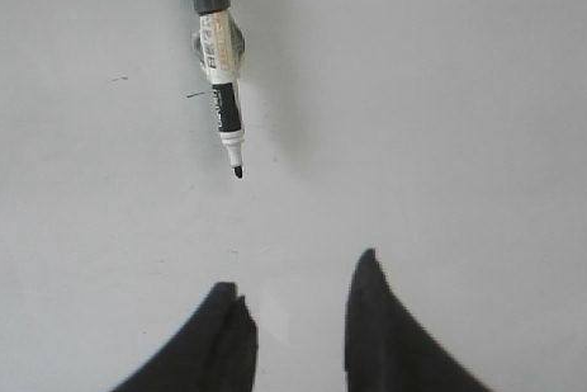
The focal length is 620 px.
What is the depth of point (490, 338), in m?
0.48
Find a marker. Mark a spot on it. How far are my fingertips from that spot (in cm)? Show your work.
Where the fingertips would meet: pixel (299, 364), depth ~ 11.6 cm
Marker: pixel (219, 37), depth ~ 34.4 cm
Forward = object depth - fingertip depth = 34.4 - 11.6 = 22.8 cm
Right of the fingertips ~ -4.4 cm
Down from the fingertips ~ -11.5 cm
Total distance = sqrt(forward**2 + right**2 + down**2) = sqrt(22.8**2 + (-4.4)**2 + (-11.5)**2) = 25.9 cm
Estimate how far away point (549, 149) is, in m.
0.42
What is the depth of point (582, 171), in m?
0.43
